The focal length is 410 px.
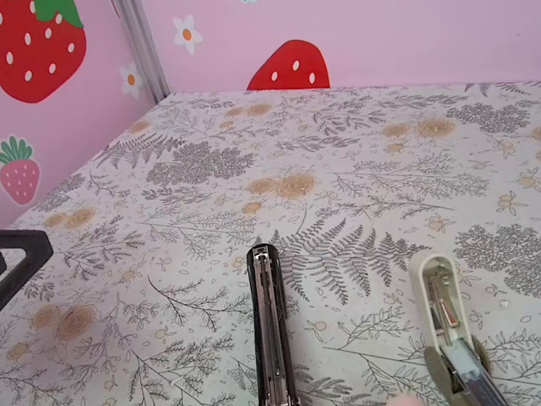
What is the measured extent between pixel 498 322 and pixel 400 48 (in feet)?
1.412

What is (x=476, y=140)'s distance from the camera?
460 millimetres

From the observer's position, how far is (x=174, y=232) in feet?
1.451

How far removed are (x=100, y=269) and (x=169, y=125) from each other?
0.318 metres

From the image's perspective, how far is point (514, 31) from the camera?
549 mm

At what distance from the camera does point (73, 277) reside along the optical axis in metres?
0.416

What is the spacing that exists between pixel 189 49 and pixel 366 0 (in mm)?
327

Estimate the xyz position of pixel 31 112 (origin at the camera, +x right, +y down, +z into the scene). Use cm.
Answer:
(-37.3, -13.0, 62.0)

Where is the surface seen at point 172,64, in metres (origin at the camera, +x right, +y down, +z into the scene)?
(-0.193, -0.245, 0.806)

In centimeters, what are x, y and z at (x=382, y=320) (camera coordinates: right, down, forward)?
(8.1, 8.3, 30.2)

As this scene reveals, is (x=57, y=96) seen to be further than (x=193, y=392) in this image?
Yes

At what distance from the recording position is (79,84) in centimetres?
69.3

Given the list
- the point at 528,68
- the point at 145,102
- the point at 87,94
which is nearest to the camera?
the point at 528,68

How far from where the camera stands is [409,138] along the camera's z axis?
1.611 ft

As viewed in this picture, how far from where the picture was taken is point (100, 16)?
28.46 inches

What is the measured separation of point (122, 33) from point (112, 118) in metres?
0.145

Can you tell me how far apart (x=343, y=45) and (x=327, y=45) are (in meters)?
0.026

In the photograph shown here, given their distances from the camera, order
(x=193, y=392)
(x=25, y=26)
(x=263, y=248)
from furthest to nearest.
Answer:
1. (x=25, y=26)
2. (x=263, y=248)
3. (x=193, y=392)

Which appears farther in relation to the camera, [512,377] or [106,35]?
[106,35]

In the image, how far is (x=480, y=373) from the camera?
0.235 m

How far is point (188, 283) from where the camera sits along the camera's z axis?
375 mm

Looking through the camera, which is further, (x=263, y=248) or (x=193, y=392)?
(x=263, y=248)

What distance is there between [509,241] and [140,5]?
703mm
